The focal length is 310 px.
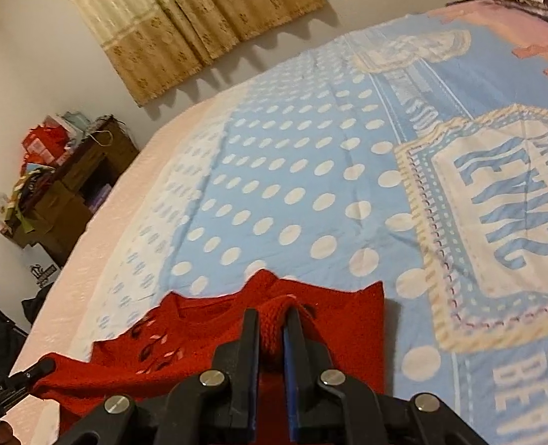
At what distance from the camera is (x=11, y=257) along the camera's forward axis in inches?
62.04

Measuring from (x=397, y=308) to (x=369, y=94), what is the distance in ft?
1.43

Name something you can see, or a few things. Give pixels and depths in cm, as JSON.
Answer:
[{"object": "sweater", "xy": [344, 323], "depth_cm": 23.6}, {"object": "cluttered wooden desk", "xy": [73, 188], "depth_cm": 171.4}]

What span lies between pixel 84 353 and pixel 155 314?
0.19 m

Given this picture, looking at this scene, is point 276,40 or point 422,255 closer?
point 422,255

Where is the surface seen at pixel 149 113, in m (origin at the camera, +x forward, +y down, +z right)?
(2.162, -0.864, -0.966)

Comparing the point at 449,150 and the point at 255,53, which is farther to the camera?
the point at 255,53

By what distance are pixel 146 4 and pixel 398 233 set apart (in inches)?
83.43

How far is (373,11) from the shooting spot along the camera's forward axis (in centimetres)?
149.0

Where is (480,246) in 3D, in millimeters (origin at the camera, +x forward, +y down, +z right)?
(231, 19, 185)

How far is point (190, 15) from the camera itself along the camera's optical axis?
1566 mm

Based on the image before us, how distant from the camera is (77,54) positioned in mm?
1782

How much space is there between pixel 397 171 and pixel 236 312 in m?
0.25

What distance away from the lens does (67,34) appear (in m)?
1.65

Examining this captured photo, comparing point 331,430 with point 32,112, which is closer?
point 331,430

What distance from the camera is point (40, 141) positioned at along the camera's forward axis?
176.5 cm

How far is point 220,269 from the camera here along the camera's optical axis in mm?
393

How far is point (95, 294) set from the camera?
0.53 meters
